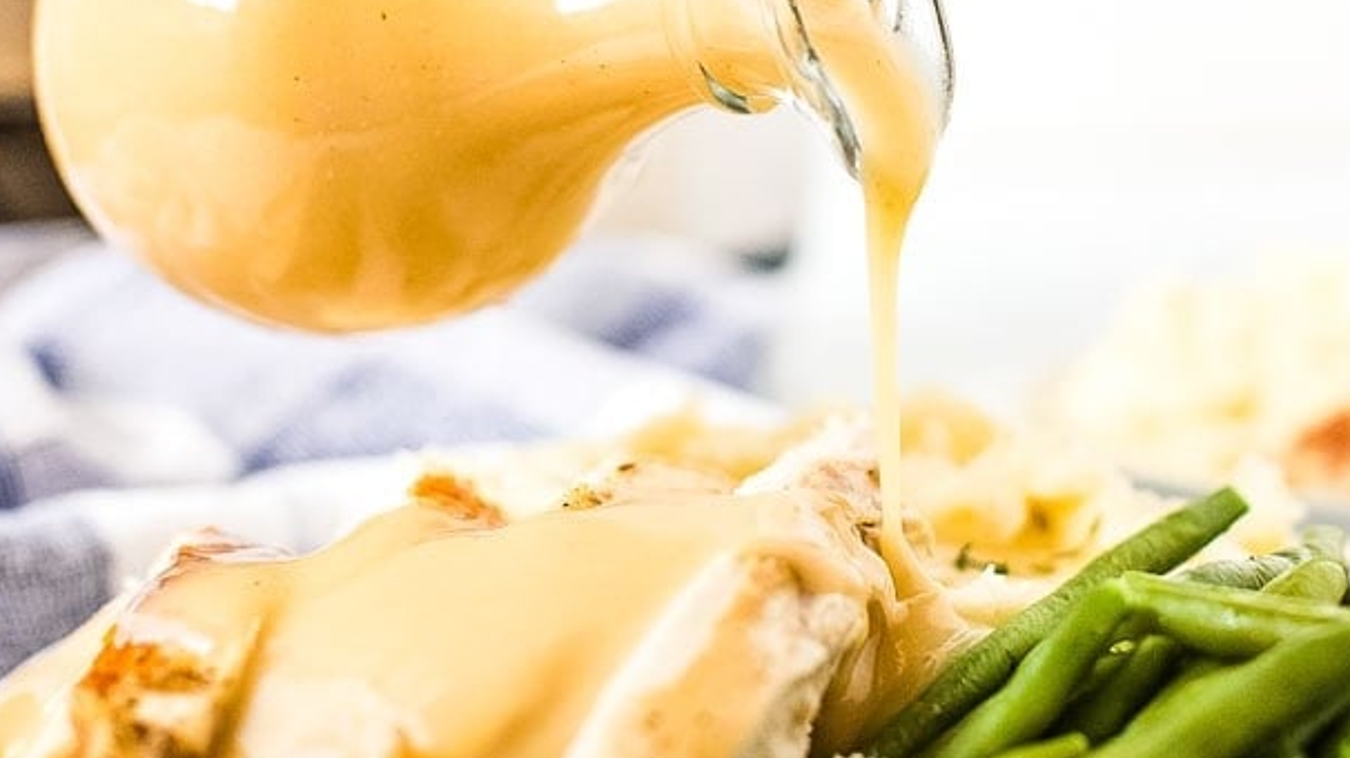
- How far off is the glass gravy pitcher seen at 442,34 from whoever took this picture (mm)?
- 545 mm from the camera.
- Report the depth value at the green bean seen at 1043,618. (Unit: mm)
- Around 498 mm.
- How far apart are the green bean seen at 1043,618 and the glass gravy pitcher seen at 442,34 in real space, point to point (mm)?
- roughly 129 mm
